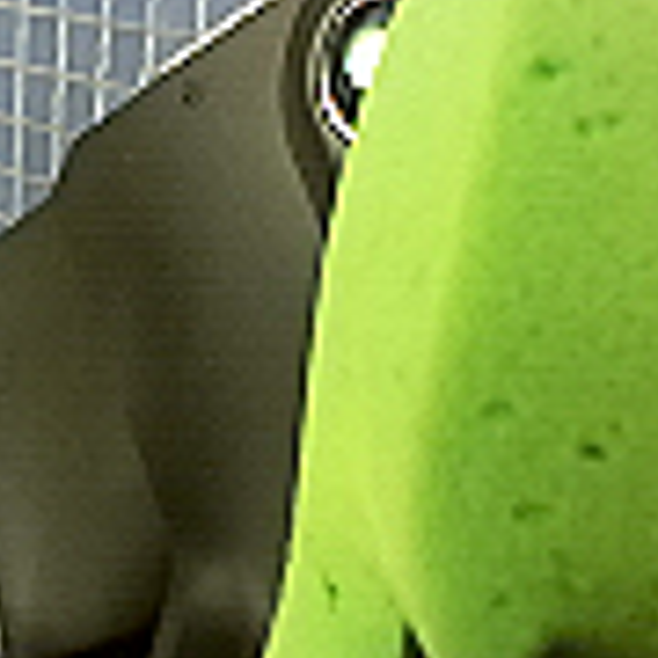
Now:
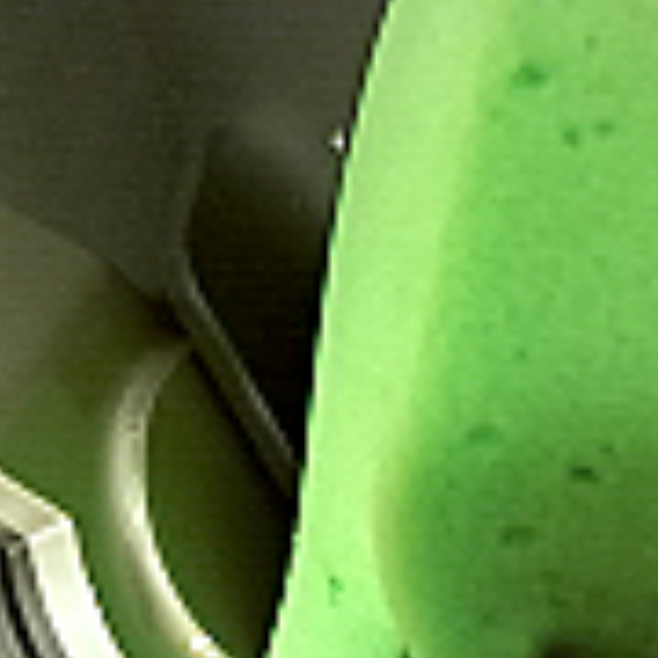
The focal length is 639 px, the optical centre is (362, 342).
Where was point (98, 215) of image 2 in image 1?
[105, 552]
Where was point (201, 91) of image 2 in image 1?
[186, 532]
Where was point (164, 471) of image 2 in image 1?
out of view
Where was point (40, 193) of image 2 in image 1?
[60, 512]
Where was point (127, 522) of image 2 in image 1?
out of view
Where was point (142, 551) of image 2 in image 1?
out of view
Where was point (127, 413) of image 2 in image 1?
out of view
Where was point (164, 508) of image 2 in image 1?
out of view
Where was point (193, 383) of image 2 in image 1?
out of view
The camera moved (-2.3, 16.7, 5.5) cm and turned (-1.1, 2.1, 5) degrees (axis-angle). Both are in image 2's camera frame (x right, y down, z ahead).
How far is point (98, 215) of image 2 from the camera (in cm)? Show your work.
Same point in image 1: (105, 552)
Lens distortion: small
With the camera's turn undone = (105, 552) rotated by (1.1, -2.1, -5) degrees = (98, 564)
Shift in y = 564 - 215 = 349 px
Pixels from centre = 564 - 342 = 222 px
Depth = (focal length * move down - pixels from centre * move ahead) / shift = (639 * 16.7 - 222 * 5.5) / 349 = (10671.3 - 1221) / 349 = 9450.3 / 349 = 27.1 cm
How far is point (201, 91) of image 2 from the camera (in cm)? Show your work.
Same point in image 1: (186, 532)
Lens distortion: small
With the camera's turn undone = (186, 532) rotated by (1.1, -2.1, -5) degrees = (179, 536)
Shift in y = 536 - 91 = 445 px
Pixels from centre = 536 - 342 = 194 px
Depth = (focal length * move down - pixels from centre * move ahead) / shift = (639 * 16.7 - 194 * 5.5) / 445 = (10671.3 - 1067) / 445 = 9604.3 / 445 = 21.6 cm
